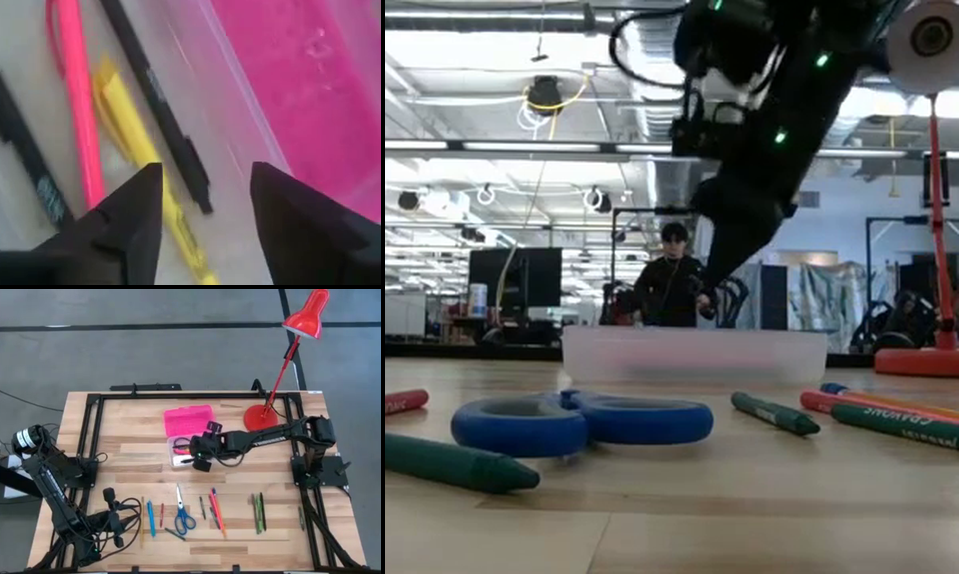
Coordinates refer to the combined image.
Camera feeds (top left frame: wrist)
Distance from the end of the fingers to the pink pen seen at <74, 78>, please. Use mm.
About 95 mm from the pink pen seen at <74, 78>.
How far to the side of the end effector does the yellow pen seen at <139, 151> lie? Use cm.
Estimate: 2.8 cm to the left.
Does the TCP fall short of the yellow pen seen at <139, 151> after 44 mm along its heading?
yes
